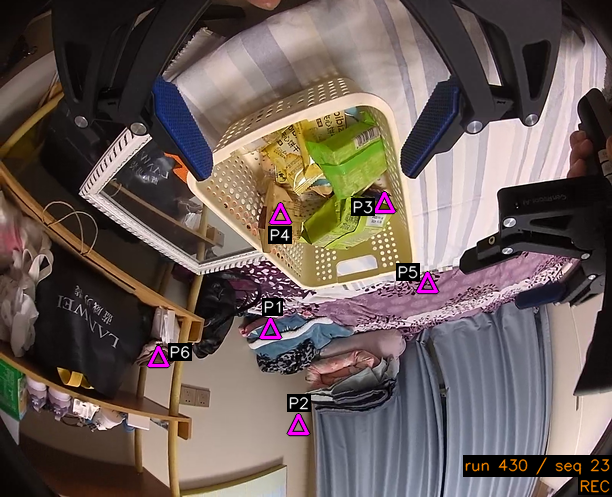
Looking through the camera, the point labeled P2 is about 1364 mm away.
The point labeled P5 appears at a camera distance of 860 mm.
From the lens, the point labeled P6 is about 507 mm away.
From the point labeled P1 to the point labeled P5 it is 808 mm.
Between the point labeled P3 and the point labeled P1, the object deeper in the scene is the point labeled P1.
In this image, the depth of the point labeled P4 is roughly 276 mm.
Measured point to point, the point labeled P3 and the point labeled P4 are 184 mm apart.
